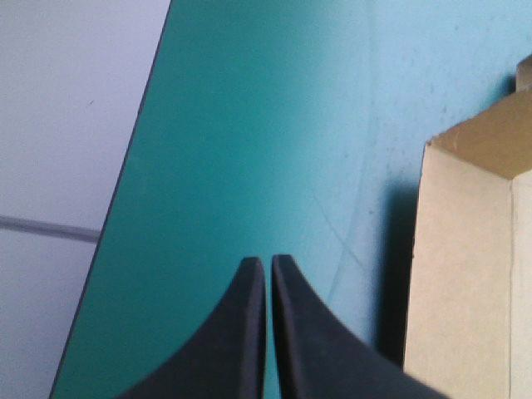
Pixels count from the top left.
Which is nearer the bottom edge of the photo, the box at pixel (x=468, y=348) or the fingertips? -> The box at pixel (x=468, y=348).
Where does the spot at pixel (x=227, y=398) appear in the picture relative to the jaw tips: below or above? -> Below.
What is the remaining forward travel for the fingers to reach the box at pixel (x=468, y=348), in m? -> 0.13 m.
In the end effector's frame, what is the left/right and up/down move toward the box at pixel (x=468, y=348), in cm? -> 15 cm to the right, then 15 cm down.
